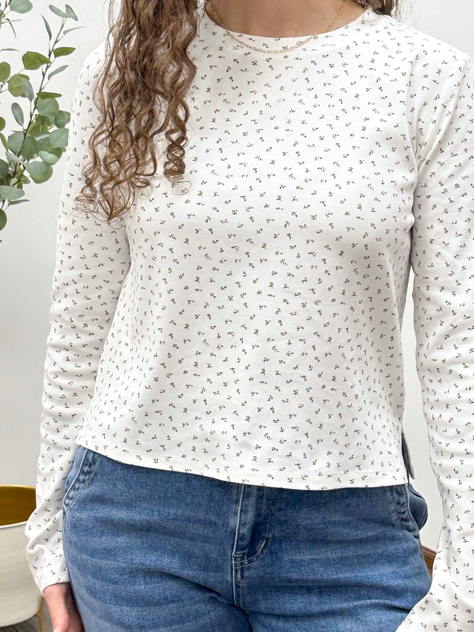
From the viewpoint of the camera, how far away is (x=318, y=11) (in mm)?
1058

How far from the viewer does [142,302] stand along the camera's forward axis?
1059mm

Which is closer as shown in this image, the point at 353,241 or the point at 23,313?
the point at 353,241

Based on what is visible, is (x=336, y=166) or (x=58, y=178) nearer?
(x=336, y=166)

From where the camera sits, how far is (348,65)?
3.31 ft

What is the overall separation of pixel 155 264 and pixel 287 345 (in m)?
0.16

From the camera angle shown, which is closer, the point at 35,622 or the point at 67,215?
the point at 67,215

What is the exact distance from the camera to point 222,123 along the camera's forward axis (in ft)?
3.37

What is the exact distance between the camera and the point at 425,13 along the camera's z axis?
2.70 meters

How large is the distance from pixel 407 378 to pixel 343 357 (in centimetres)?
198

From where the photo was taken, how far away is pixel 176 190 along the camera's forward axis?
3.31 ft

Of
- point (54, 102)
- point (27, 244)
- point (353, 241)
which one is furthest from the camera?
point (27, 244)

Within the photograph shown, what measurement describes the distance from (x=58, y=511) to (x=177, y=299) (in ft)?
1.05

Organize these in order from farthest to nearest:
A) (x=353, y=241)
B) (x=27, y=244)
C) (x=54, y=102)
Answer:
(x=27, y=244) → (x=54, y=102) → (x=353, y=241)

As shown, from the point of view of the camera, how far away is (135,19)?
1072 millimetres

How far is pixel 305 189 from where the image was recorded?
965 millimetres

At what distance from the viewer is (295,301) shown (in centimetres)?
97

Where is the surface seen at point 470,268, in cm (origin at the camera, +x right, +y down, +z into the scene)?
(22, -4, 96)

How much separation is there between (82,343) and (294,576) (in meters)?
0.36

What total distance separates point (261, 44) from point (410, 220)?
0.24 m

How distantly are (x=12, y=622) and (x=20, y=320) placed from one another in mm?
848

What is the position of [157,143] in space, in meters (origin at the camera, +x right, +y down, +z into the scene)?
(-0.08, -0.17, 1.04)

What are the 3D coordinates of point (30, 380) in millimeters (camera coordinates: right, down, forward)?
(-606, 188, 3089)
